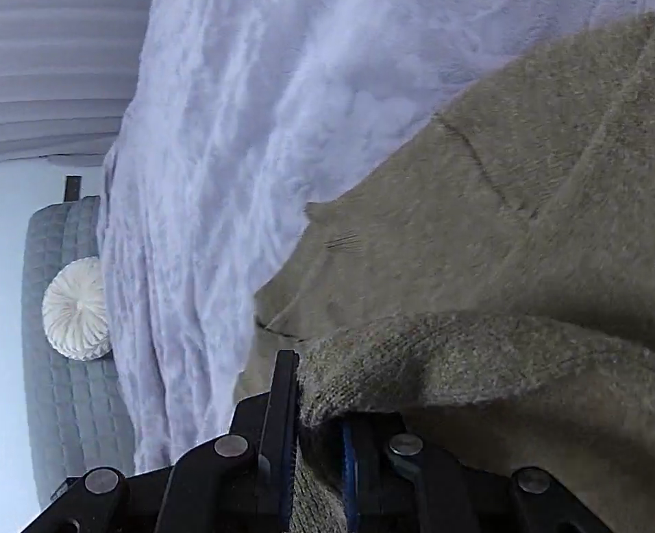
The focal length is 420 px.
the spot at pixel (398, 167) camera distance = 18cm
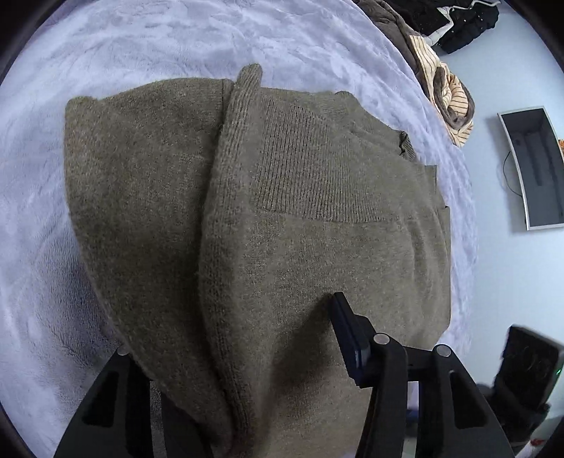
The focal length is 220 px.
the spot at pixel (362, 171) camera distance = 16cm
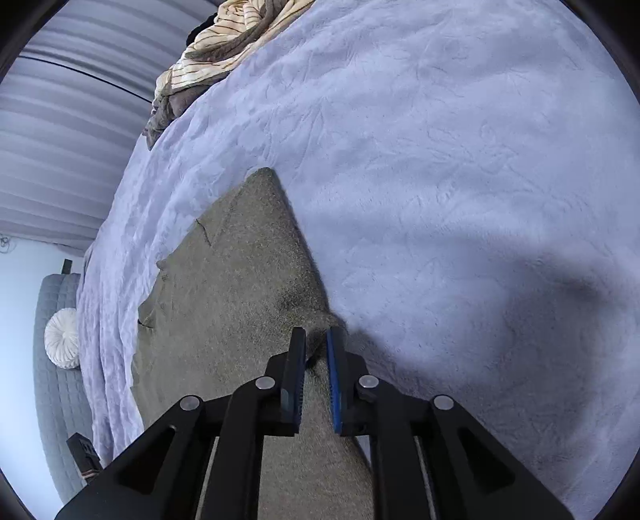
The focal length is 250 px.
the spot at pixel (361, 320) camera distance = 13cm
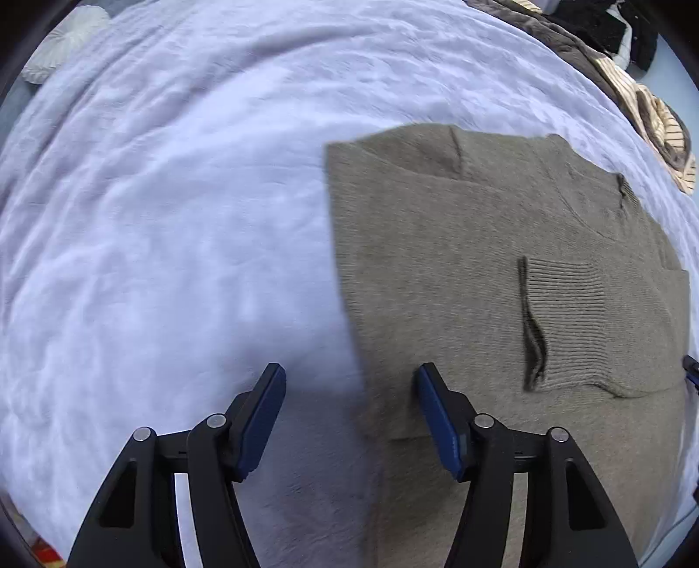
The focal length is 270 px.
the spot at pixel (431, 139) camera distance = 15cm
